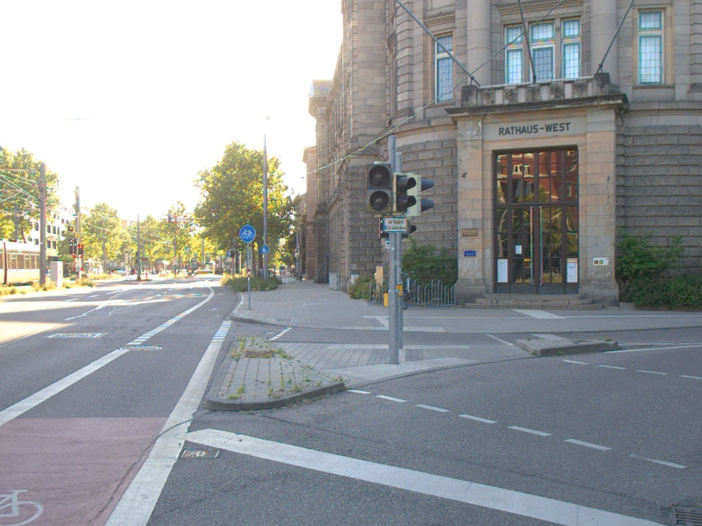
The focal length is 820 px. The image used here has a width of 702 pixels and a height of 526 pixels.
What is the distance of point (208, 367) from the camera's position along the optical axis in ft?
41.5

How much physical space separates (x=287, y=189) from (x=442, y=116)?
1594 inches

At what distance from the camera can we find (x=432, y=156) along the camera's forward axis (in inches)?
1280

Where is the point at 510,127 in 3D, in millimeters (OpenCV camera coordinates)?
(5796, -4703, 29951)

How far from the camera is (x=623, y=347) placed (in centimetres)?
1554

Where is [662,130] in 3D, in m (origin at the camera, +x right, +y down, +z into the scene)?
(11.10, -4.51, 29.40)

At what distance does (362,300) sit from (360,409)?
25.0 m

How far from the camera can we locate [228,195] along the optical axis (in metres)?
72.2

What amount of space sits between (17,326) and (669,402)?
678 inches

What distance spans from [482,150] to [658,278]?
7.48 metres

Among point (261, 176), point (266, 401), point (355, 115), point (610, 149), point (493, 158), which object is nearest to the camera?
point (266, 401)

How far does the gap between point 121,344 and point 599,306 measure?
17.2m

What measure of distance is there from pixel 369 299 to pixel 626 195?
10.2 meters

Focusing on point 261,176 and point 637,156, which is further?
point 261,176

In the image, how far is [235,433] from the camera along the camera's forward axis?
7.61m

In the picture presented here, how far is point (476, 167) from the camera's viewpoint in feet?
99.0

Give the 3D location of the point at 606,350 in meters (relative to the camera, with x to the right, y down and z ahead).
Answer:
(4.64, 1.52, 14.94)

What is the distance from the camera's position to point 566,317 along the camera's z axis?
83.8 feet

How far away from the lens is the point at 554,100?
29.1m

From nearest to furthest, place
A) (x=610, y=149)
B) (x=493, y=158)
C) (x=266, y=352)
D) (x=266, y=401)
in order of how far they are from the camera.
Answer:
1. (x=266, y=401)
2. (x=266, y=352)
3. (x=610, y=149)
4. (x=493, y=158)

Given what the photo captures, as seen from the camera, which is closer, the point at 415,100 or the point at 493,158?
the point at 493,158

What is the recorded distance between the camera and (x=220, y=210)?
6974cm

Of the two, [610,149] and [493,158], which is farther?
[493,158]
